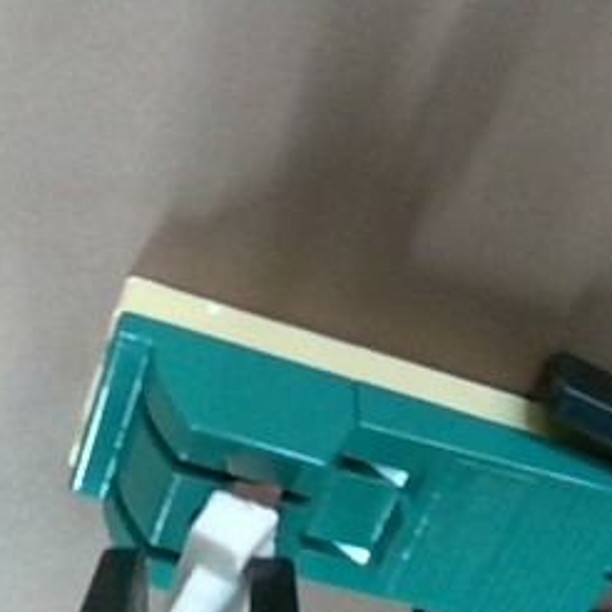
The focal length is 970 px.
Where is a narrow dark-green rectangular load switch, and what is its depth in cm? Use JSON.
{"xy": [429, 488], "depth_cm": 19.2}
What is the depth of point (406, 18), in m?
0.187
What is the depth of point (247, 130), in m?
0.197
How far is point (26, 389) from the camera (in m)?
0.225
